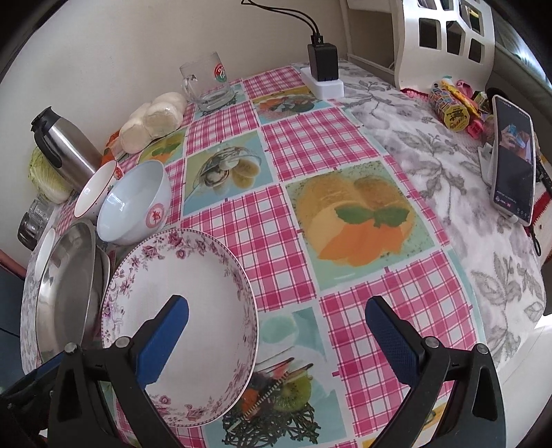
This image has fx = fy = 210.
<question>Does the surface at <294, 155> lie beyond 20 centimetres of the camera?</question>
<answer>Yes</answer>
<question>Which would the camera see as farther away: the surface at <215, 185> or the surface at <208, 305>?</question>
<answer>The surface at <215, 185></answer>
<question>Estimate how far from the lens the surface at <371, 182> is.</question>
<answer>19.8 centimetres</answer>
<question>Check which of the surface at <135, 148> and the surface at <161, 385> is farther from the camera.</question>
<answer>The surface at <135, 148></answer>
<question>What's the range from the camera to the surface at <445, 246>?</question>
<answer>14.8 centimetres</answer>
